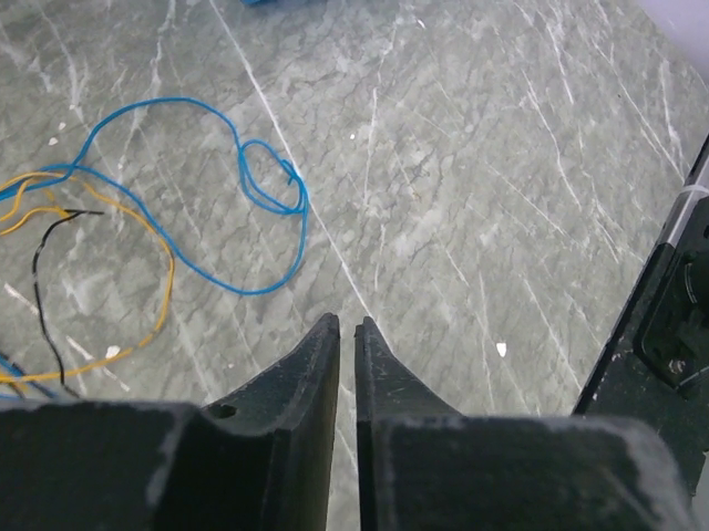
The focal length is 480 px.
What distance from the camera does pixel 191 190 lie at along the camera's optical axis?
0.940 ft

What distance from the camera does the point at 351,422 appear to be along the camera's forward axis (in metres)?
0.285

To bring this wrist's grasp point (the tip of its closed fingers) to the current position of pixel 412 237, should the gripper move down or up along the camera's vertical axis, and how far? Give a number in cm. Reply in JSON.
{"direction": "up", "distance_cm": 3.8}

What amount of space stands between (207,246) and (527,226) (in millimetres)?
239

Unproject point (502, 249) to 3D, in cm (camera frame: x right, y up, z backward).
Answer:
(11.1, 1.2, -35.7)

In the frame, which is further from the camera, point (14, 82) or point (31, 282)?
point (14, 82)

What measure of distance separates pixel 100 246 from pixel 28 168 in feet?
0.183

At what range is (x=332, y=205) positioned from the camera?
31.7cm

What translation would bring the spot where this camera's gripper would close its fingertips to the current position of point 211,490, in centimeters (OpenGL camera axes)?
(-1.1, -0.2, 10.6)

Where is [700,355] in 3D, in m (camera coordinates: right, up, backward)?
(0.286, -0.075, -0.383)

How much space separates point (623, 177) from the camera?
0.425 m

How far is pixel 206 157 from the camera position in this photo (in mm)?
295

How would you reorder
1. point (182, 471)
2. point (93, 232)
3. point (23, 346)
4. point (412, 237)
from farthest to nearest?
point (412, 237) → point (93, 232) → point (23, 346) → point (182, 471)

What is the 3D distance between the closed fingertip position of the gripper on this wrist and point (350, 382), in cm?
15.1

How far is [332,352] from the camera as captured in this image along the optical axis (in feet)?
0.389

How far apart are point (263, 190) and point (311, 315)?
8.4 centimetres

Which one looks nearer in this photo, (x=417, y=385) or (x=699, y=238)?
(x=417, y=385)

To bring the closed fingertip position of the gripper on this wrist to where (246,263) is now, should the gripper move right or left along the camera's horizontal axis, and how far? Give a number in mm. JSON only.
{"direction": "left", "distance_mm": 62}

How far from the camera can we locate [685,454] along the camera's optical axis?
362 mm

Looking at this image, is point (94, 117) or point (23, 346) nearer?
point (23, 346)

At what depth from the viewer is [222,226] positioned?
288 millimetres

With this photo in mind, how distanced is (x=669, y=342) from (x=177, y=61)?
422 mm

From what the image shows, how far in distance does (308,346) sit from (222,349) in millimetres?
172

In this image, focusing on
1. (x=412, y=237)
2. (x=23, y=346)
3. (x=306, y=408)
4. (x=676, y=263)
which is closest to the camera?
(x=306, y=408)

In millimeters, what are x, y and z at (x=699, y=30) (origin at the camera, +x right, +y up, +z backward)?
(387, 264, -521)

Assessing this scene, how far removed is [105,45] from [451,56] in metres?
0.252

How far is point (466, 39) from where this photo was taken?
1.309ft
